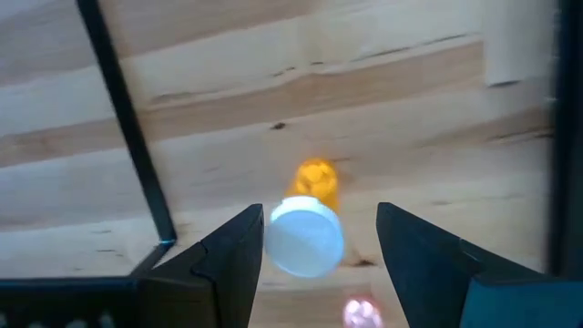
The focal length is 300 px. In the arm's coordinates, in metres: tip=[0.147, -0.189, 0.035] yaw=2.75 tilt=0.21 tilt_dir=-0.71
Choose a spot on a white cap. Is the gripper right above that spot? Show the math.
White cap: pixel (290, 250)
Going straight down, the gripper lands at: (325, 214)
Gap right in the picture: about -0.011 m
Gap up in the picture: about -0.012 m
Picture right, in the arm's axes = (cos(yaw), sin(yaw)) = (cos(2.75), sin(2.75)) = (-0.924, 0.382)
Picture up, in the arm's axes = (-sin(yaw), cos(yaw)) = (-0.382, -0.924)
Move = gap right * picture right + gap up * picture up = -0.011 * (-0.924, 0.382) + (-0.012) * (-0.382, -0.924) = (0.015, 0.007) m
Target = tip + move = (0.147, -0.189) + (0.015, 0.007) = (0.162, -0.182) m
Distance to move = sqrt(0.015^2 + 0.007^2) = 0.017 m
Lined up (within 0.02 m)? 0.017 < 0.02, so yes
